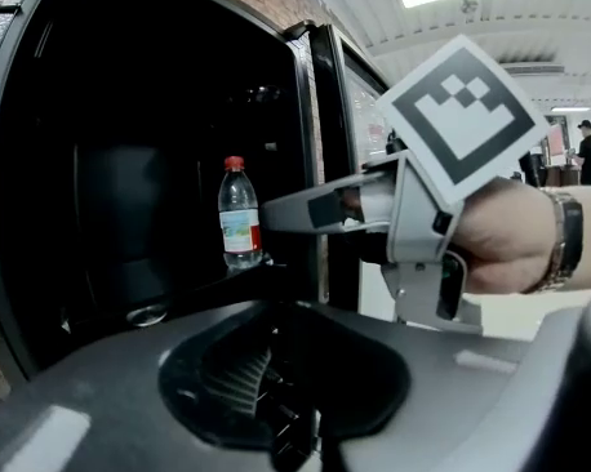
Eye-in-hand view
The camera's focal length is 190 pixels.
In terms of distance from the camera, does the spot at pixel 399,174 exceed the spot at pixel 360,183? No
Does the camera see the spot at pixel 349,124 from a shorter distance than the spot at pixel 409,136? No
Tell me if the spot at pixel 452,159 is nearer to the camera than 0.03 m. No
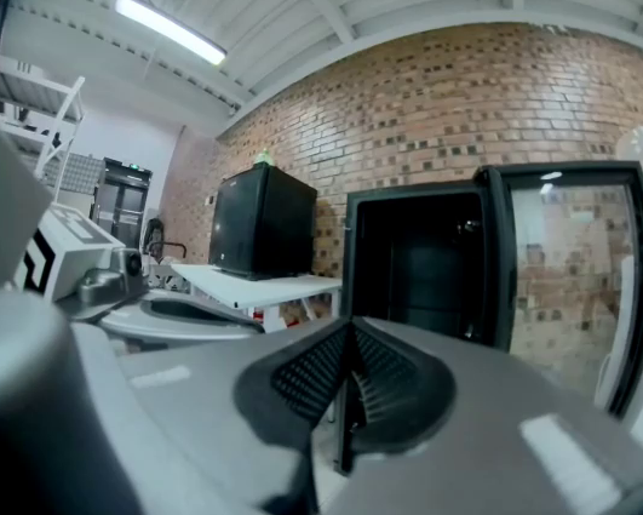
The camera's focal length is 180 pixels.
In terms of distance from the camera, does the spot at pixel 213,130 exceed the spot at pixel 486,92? Yes
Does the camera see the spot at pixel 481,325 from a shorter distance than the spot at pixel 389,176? Yes
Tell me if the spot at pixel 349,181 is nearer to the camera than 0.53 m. No
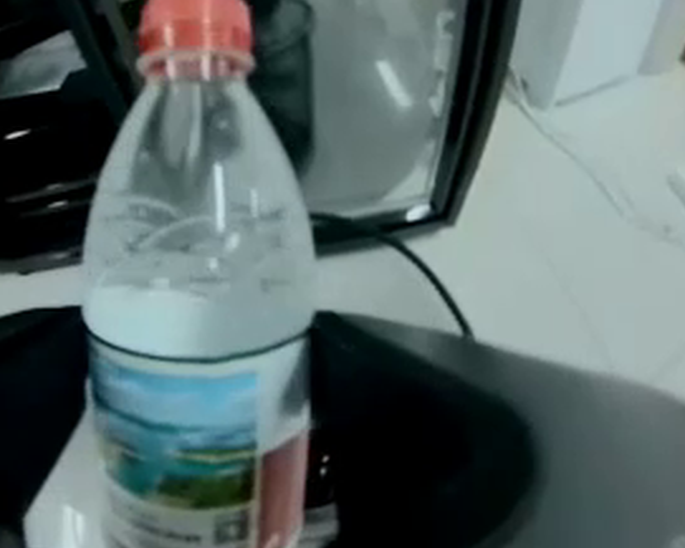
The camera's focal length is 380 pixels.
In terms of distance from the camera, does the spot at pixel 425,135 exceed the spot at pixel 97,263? Yes
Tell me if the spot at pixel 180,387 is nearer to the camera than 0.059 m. No
